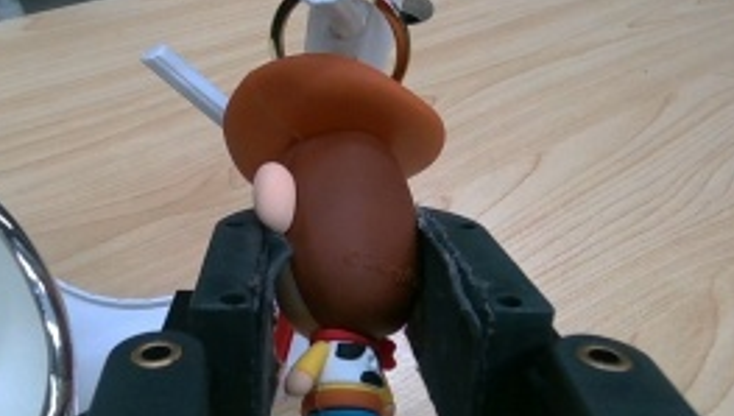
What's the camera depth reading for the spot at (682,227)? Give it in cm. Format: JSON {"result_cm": 30.6}
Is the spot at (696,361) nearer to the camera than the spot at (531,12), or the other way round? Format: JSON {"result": "spot at (696,361)"}
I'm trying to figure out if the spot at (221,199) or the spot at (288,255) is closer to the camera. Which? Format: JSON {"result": "spot at (288,255)"}
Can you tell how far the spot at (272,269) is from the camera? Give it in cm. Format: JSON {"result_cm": 8.9}
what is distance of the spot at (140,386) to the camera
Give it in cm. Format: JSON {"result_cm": 6.1}
